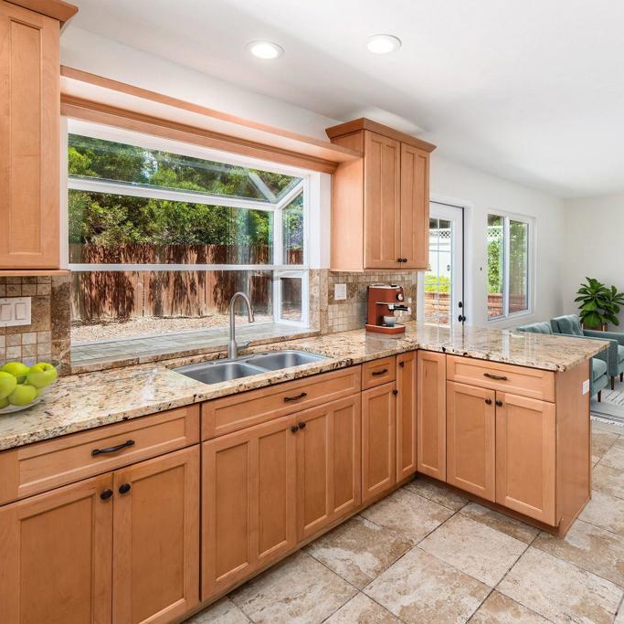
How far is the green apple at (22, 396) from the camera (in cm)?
143.6
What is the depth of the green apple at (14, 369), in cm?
148.7
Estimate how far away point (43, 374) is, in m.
1.507
